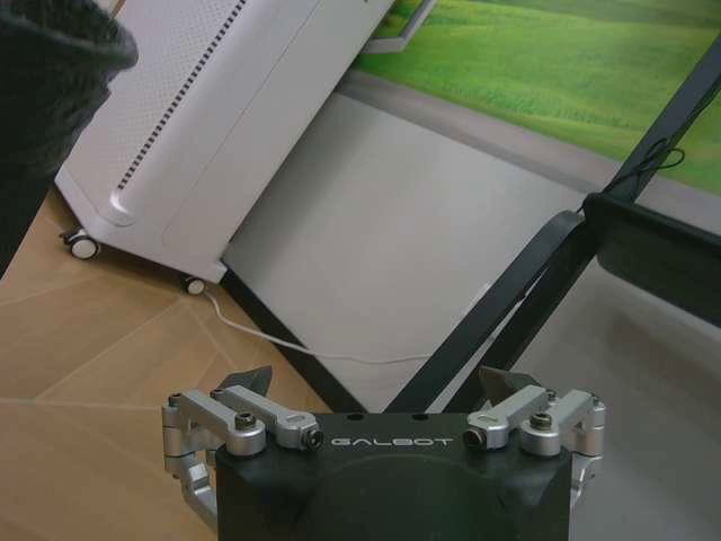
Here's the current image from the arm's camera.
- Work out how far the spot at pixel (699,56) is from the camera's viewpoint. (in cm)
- From the lens, the spot at pixel (699,56) is about 84 cm away.
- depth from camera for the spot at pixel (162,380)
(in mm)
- Measured from the camera, the spot at pixel (162,380) is 700 mm away.
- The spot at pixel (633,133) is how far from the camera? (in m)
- Relative to the camera, the spot at pixel (633,133) sits at a depth of 0.86 m.
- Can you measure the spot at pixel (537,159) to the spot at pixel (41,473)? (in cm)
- The spot at pixel (41,473) lies at a distance from the spot at pixel (537,159) of about 98 cm.
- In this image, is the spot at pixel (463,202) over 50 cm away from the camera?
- yes
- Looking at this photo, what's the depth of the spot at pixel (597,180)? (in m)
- The range from the camera to the spot at pixel (597,180) is 0.87 m.
